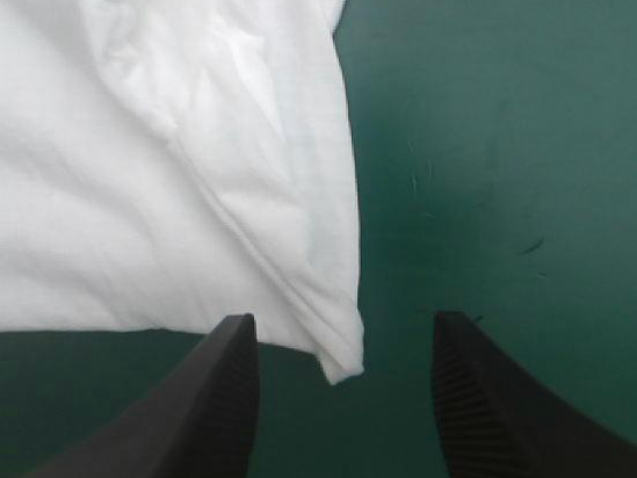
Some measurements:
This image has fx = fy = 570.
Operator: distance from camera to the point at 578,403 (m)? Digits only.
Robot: 0.202
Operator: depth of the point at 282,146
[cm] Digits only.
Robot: 18.7
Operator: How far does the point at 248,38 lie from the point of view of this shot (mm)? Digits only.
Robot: 181
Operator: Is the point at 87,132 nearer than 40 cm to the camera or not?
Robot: yes
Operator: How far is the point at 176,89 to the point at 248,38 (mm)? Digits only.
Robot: 29
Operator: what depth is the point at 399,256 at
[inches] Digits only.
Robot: 7.8
